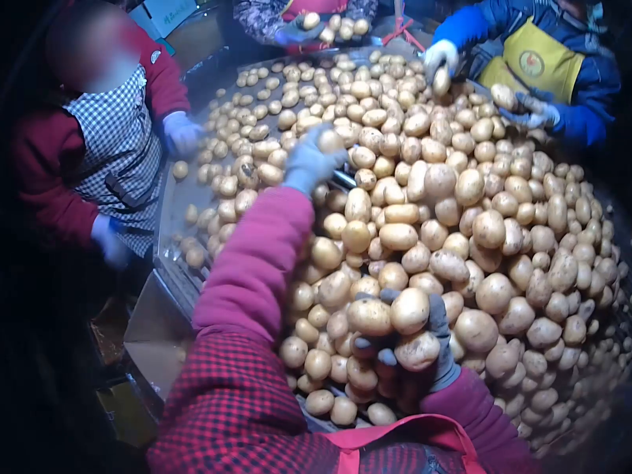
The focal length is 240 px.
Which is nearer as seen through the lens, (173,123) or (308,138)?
(308,138)

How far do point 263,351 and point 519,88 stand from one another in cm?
88.4

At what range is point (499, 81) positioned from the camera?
48.6cm

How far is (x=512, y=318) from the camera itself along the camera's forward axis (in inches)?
10.26

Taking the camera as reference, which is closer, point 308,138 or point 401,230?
point 401,230

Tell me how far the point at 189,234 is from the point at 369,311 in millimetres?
490

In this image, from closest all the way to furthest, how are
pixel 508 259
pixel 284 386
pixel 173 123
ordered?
pixel 284 386, pixel 508 259, pixel 173 123

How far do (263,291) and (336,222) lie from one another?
207mm

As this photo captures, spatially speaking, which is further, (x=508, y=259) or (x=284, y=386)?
(x=508, y=259)

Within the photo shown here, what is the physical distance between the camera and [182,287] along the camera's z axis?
485 mm

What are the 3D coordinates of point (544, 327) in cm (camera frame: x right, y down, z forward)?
(34.2, 14.1, 22.5)

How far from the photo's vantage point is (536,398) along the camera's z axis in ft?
0.718

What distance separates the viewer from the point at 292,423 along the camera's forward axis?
0.173m

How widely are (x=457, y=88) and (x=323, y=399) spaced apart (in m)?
0.805

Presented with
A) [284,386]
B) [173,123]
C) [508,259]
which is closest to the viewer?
[284,386]

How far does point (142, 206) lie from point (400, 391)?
0.891 m

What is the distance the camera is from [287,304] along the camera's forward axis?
0.398 metres

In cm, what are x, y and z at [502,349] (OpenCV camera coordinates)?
(26.1, 16.3, 24.1)

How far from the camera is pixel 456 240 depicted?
1.143ft

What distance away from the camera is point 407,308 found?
248mm

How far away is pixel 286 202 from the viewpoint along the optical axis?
33.0 cm

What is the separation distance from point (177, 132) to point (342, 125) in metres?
0.462

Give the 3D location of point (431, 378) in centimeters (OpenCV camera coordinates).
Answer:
(15.6, 20.0, 27.0)
